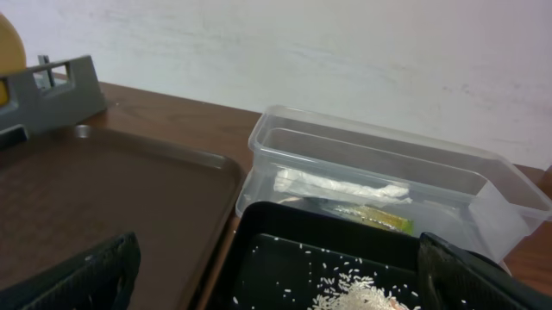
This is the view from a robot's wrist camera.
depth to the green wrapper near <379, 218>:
33.1 cm
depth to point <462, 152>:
37.6 cm
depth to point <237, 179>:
40.0 cm
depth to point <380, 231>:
29.9 cm
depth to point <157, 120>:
52.0 cm
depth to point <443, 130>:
60.0 cm
